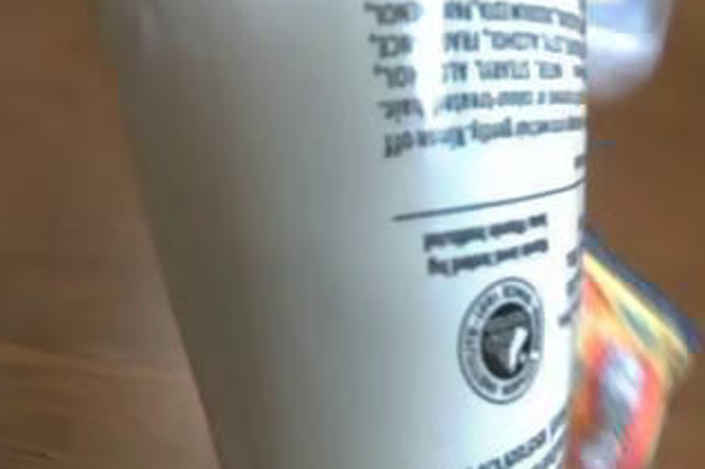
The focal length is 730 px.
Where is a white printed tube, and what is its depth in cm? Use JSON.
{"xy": [341, 7], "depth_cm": 5.7}
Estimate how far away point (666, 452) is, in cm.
49.8
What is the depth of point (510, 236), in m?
0.07
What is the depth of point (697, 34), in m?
0.55
